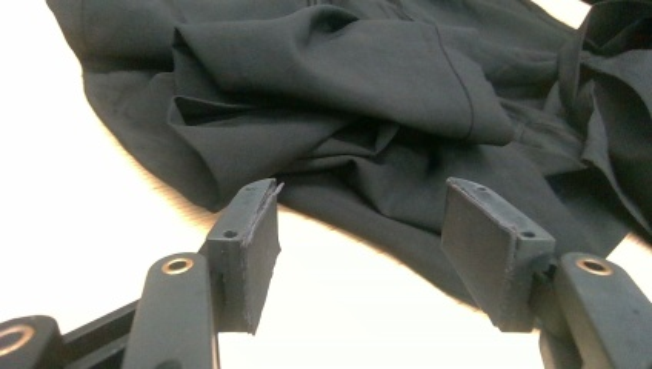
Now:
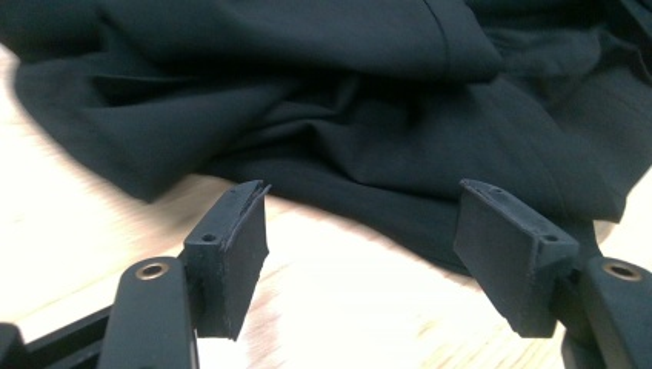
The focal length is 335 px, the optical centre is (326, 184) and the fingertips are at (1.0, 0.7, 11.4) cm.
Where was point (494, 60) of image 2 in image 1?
[508, 129]
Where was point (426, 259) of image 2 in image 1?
[440, 288]
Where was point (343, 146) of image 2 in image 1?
[376, 182]
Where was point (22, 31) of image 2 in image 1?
[99, 42]
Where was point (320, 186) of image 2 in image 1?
[355, 215]
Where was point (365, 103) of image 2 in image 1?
[396, 149]
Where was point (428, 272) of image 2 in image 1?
[441, 300]
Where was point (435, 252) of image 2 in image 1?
[449, 284]
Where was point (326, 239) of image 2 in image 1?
[354, 259]
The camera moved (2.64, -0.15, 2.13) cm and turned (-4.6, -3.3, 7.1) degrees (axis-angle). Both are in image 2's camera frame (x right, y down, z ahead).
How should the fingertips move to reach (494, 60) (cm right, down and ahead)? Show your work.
In image 1: (508, 129)
Lens distortion: small
With the camera's turn undone = (508, 129) rotated by (4.6, 3.3, -7.1) degrees = (527, 74)
Disparity in x = 527 − 494 = 33 px
Pixels from centre = 527 − 326 = 201 px
Depth = (focal length × move right − pixels from centre × move ahead) / disparity = (335 × 2.64 − 201 × 2.13) / 33 = (884.4 − 428.13) / 33 = 456.27 / 33 = 13.8 cm
Right of the camera = (x − centre x) × depth / focal length = (494 − 326) × 13.8 / 335 = 6.9 cm
Down from the camera = (y − centre y) × depth / focal length = (60 − 184) × 13.8 / 335 = -5.1 cm
Offset = (right, down, depth) − fingertips = (6.9, -5.1, 13.8) − (1.0, 0.7, 11.4) = (5.9, -5.8, 2.4) cm
Would the fingertips close on that exact spot? no
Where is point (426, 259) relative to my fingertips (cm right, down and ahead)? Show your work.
In image 1: (440, 288)
Lens distortion: small
With the camera's turn undone = (440, 288) rotated by (4.6, 3.3, -7.1) degrees = (470, 245)
Disparity in x = 470 − 426 = 44 px
Pixels from centre = 470 − 326 = 144 px
Depth = (focal length × move right − pixels from centre × move ahead) / disparity = (335 × 2.64 − 144 × 2.13) / 44 = (884.4 − 306.72) / 44 = 577.68 / 44 = 13.1 cm
Right of the camera = (x − centre x) × depth / focal length = (426 − 326) × 13.1 / 335 = 3.9 cm
Down from the camera = (y − centre y) × depth / focal length = (259 − 184) × 13.1 / 335 = 2.9 cm
Offset = (right, down, depth) − fingertips = (3.9, 2.9, 13.1) − (1.0, 0.7, 11.4) = (2.9, 2.2, 1.7) cm
Would the fingertips close on that exact spot? no
